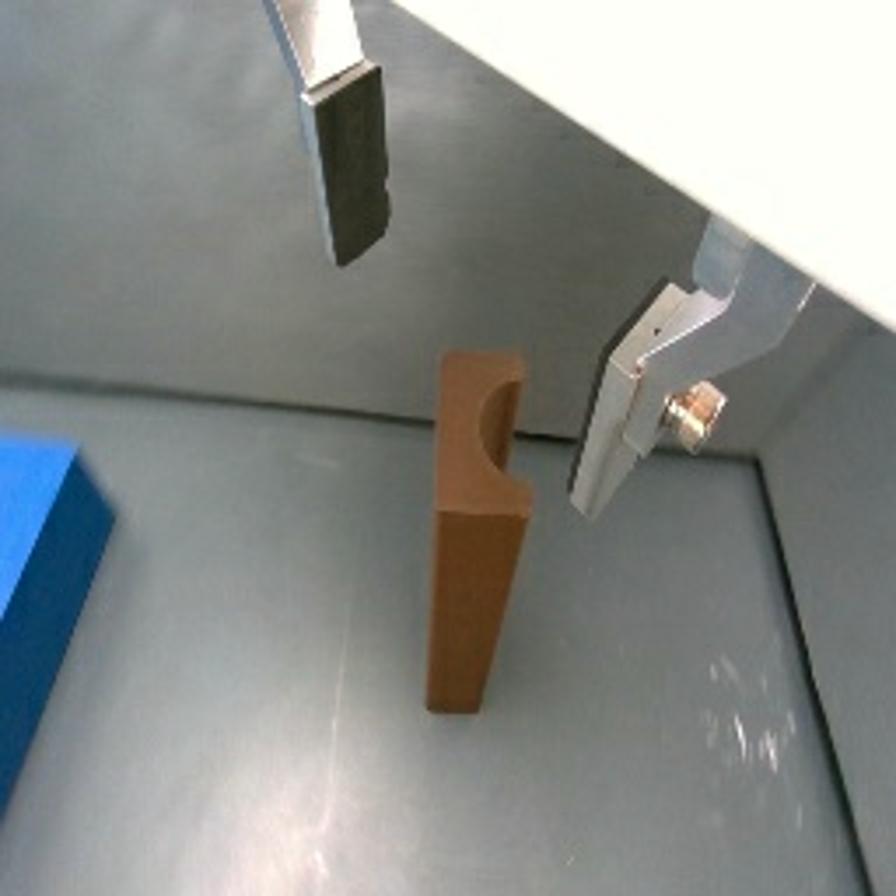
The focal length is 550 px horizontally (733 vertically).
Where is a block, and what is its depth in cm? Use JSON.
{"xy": [484, 516], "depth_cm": 15.9}
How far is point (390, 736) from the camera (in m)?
0.273
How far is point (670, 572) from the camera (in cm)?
32.0
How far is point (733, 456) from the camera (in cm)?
35.3
